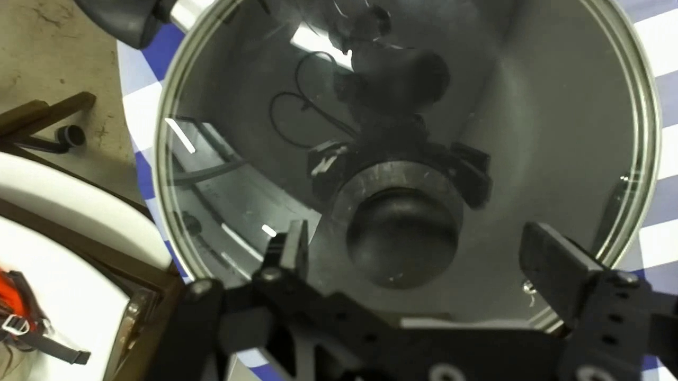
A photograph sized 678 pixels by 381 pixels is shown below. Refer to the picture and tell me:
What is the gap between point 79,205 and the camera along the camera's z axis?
0.732 metres

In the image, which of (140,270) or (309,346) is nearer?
(309,346)

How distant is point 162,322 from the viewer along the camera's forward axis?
679 millimetres

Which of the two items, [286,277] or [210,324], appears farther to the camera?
[286,277]

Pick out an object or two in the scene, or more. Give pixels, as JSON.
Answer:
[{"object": "lid", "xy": [402, 121]}]

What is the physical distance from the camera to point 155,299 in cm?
69.7

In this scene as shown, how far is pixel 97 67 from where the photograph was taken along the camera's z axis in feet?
3.516

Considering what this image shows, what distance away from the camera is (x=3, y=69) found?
3.582ft

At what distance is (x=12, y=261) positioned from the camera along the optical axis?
24.26 inches

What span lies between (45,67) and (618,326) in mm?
1381

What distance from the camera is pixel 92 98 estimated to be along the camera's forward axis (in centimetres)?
110.3

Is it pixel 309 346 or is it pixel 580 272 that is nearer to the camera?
pixel 309 346

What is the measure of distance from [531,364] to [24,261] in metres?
0.756

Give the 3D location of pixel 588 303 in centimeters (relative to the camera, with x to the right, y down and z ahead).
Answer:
(6.2, 2.8, 9.8)

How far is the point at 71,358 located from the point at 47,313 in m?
0.084

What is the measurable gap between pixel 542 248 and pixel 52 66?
133.3cm

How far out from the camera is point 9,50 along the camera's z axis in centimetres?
107.2

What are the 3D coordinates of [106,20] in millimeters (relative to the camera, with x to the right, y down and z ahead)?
(-108, -79, 180)
